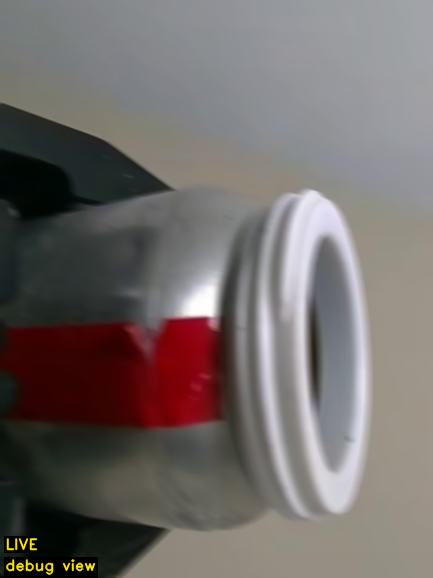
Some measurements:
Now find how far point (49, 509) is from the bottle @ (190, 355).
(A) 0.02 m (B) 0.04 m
B
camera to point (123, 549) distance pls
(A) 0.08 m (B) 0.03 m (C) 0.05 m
A
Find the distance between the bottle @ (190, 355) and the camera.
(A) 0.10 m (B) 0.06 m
B
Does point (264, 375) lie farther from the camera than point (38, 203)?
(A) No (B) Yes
A
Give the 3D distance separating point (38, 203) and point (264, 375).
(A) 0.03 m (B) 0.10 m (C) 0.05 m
C
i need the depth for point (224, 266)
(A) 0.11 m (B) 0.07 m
B
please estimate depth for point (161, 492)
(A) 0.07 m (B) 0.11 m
A
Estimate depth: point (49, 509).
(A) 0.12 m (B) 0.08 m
B
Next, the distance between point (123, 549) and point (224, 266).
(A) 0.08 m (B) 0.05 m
B
